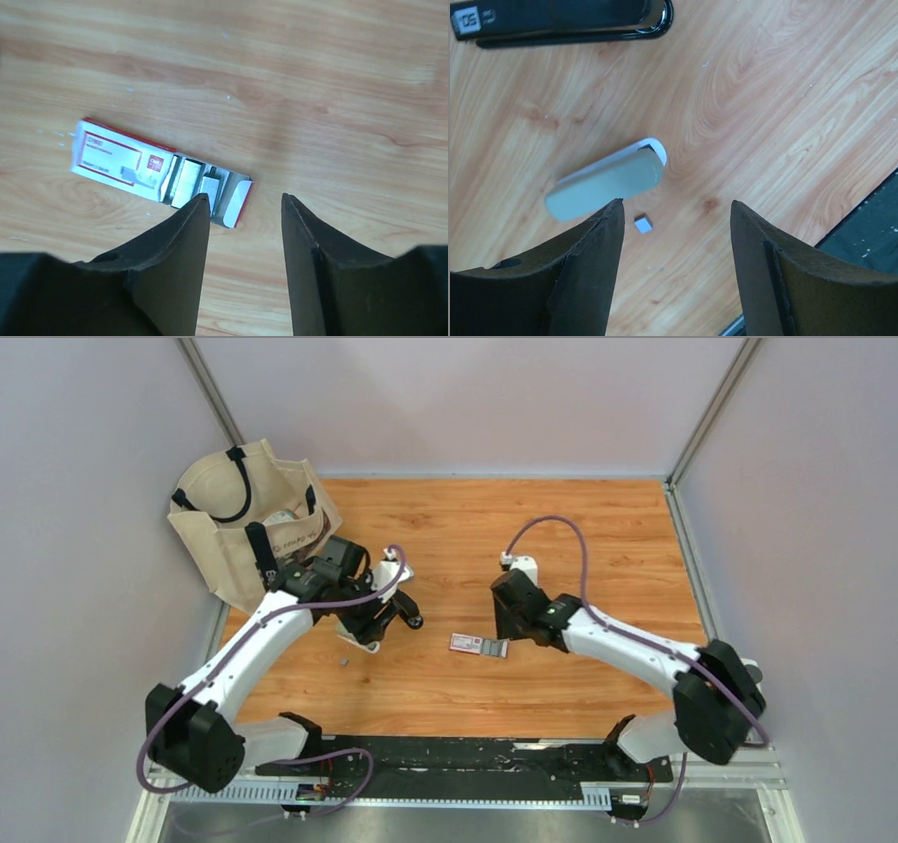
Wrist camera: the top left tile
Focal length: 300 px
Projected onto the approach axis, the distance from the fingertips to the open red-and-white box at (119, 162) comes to 5 centimeters.
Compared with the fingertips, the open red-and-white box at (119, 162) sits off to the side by 8 centimeters to the left.
